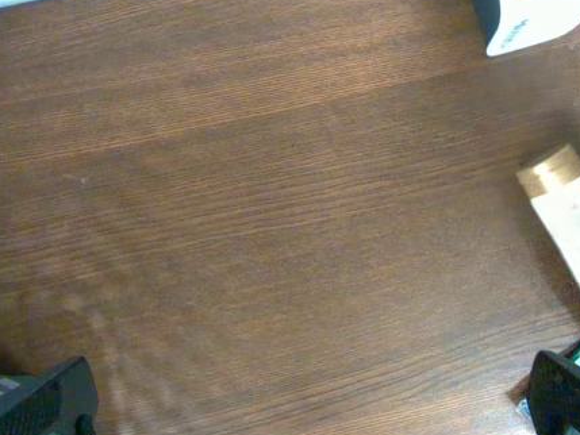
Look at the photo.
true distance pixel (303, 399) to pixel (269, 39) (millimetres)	323
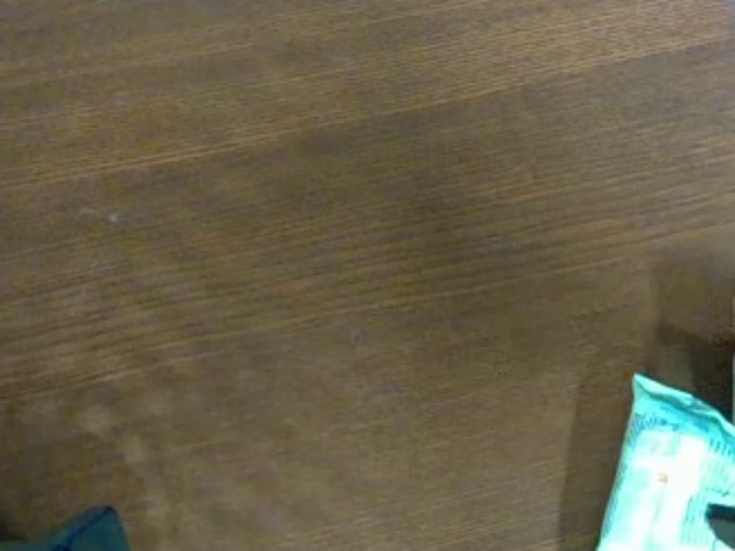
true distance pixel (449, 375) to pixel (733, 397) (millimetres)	153
